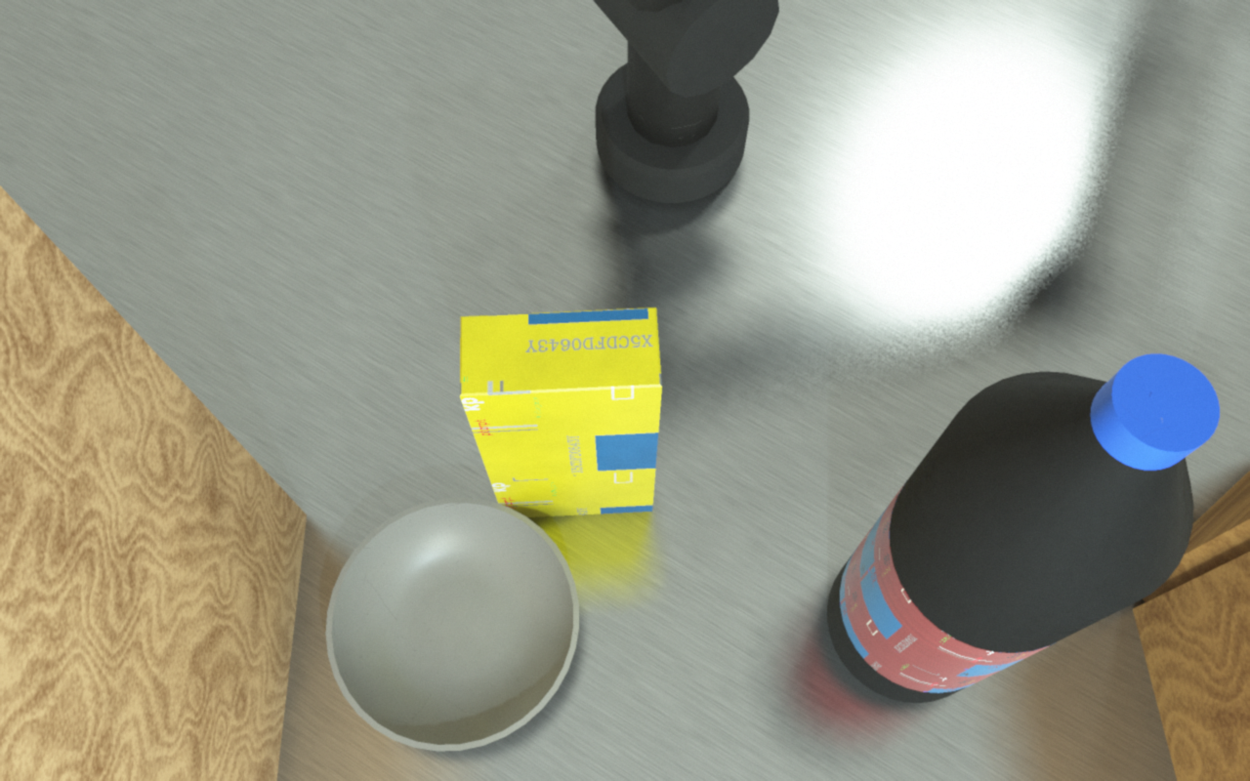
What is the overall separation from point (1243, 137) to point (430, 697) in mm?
615

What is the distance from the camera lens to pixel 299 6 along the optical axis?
765 mm

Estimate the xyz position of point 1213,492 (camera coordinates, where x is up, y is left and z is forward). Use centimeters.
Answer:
(-5.8, -33.2, 62.9)

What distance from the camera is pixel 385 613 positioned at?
59.6 cm

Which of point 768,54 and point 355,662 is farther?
point 768,54

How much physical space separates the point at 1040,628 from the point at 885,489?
0.774 ft

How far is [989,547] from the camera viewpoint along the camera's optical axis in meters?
0.371

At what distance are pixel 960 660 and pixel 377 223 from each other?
0.434m

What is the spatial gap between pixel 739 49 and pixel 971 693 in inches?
14.32

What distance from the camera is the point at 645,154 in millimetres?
676

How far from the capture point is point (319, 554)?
2.020 feet

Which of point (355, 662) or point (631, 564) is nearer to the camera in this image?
point (355, 662)

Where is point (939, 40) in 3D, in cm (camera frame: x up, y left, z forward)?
(23.6, -21.3, 75.3)

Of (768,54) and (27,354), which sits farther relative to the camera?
(768,54)

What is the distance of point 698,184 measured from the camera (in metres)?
0.685

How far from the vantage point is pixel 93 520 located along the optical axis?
374mm

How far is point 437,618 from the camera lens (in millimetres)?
598
